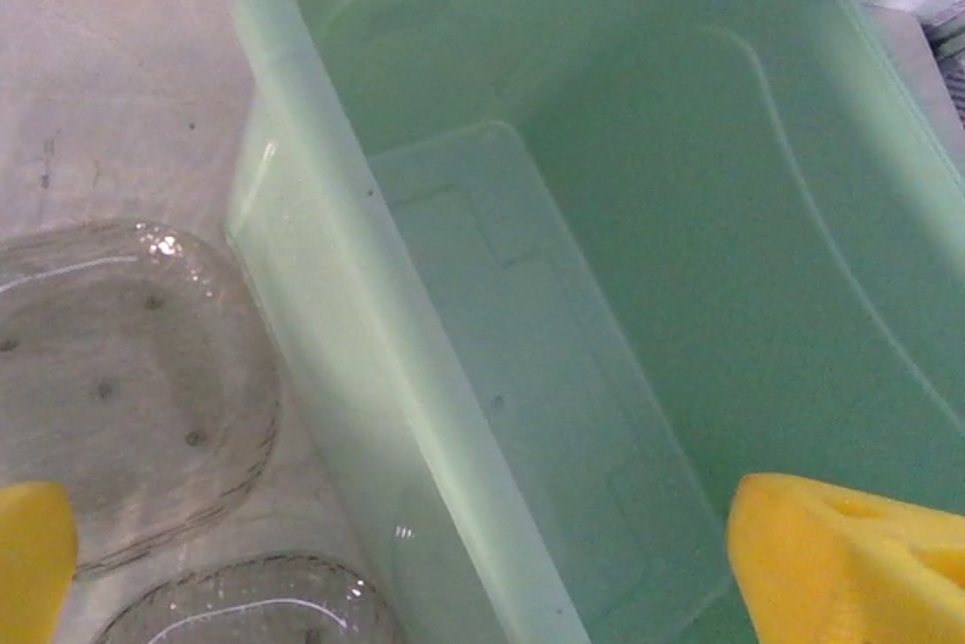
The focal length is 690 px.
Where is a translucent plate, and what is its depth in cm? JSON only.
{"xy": [93, 357], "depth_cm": 30.9}
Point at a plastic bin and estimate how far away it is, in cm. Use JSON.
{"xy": [597, 225], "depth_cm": 41.1}
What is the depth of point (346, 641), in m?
0.309
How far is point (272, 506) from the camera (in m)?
0.317
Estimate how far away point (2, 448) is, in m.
0.284
